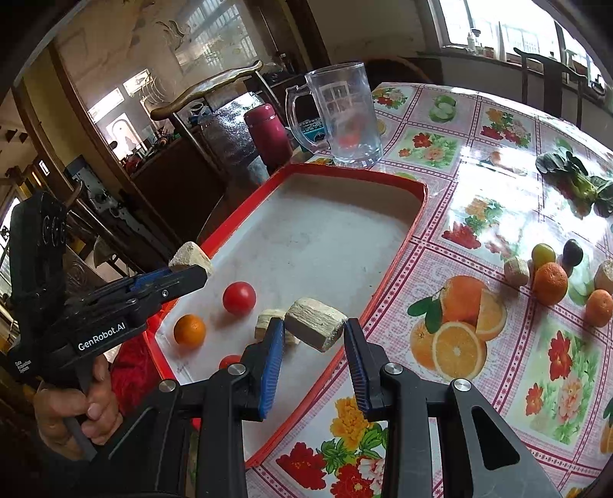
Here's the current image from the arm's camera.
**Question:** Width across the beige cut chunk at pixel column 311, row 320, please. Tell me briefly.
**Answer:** Probably around 29 mm.

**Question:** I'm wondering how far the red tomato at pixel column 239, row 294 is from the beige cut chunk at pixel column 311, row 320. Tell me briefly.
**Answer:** 112 mm or so.

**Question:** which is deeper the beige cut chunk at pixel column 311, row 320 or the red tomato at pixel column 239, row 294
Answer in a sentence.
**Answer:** The farther one is the red tomato.

